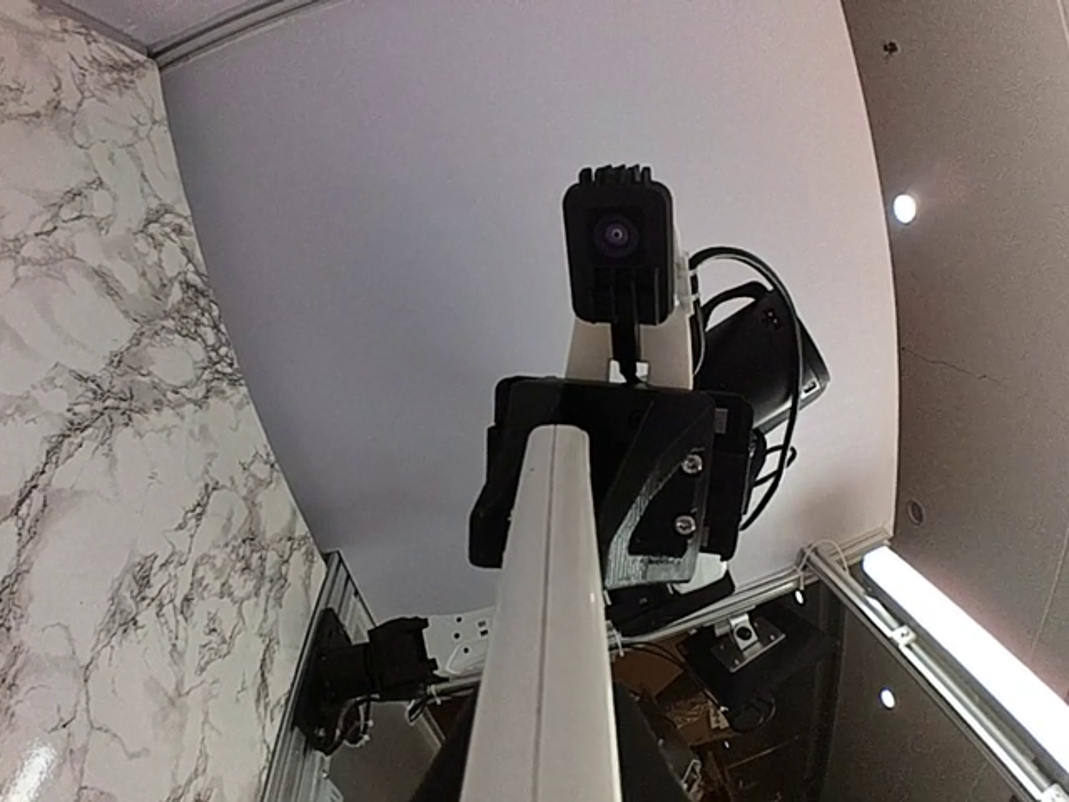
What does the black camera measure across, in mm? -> 36 mm
